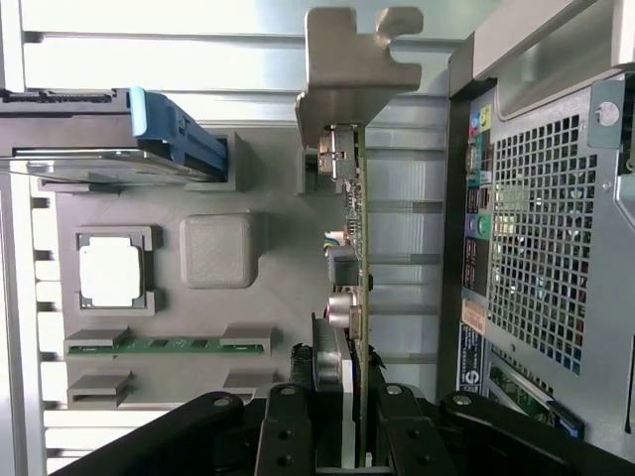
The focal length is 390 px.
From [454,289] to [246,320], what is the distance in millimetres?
157

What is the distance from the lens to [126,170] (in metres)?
0.184

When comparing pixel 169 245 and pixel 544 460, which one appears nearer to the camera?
pixel 544 460

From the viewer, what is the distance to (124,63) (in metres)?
0.285

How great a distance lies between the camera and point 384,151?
0.293m

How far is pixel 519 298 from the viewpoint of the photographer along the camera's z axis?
213 millimetres

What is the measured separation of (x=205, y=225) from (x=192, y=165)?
2.08 inches

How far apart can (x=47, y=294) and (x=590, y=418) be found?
1.148 feet

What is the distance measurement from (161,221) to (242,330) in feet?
0.330

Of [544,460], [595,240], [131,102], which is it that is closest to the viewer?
[544,460]

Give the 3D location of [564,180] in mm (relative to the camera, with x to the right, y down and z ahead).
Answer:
(113, -28, 177)

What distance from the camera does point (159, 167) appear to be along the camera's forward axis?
0.176 metres

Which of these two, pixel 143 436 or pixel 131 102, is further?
pixel 131 102

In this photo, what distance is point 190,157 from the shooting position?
18.3 centimetres

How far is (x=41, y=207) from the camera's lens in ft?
0.961

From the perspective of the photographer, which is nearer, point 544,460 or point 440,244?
point 544,460

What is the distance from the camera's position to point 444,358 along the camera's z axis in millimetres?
291

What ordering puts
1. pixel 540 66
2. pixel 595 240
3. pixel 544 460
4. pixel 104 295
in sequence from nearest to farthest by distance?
pixel 544 460 < pixel 595 240 < pixel 540 66 < pixel 104 295

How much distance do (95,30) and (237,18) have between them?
10.5 centimetres

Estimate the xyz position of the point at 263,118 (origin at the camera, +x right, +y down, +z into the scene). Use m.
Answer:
(-0.039, -0.092, 0.290)

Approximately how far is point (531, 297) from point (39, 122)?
8.98 inches

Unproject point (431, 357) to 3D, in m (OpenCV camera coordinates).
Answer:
(0.090, 0.090, 0.306)

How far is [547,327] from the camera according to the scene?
0.606 feet
